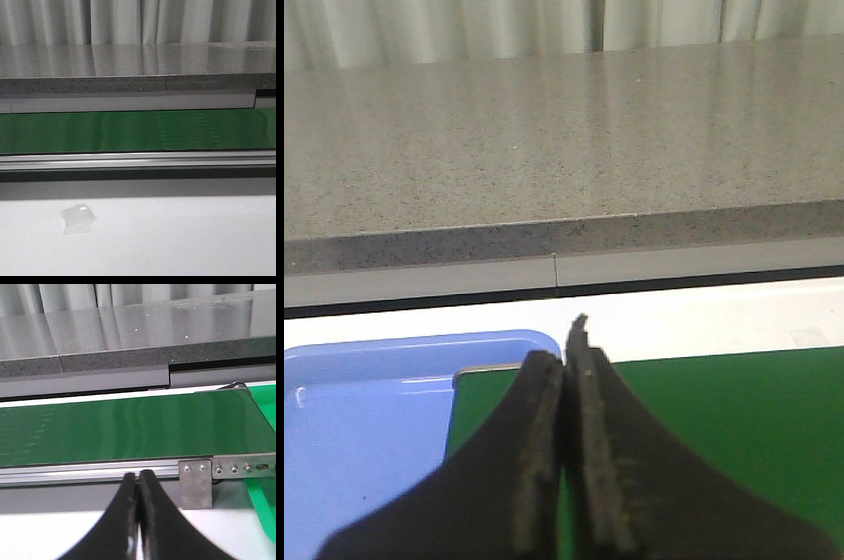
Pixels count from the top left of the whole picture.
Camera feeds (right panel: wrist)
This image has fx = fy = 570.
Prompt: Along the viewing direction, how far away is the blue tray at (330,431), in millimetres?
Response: 479 mm

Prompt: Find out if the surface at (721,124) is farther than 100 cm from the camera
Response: No

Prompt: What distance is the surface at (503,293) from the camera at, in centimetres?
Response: 61.5 cm

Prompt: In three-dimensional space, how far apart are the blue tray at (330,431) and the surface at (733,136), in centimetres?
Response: 54.9 cm

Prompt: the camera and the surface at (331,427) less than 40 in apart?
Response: Yes

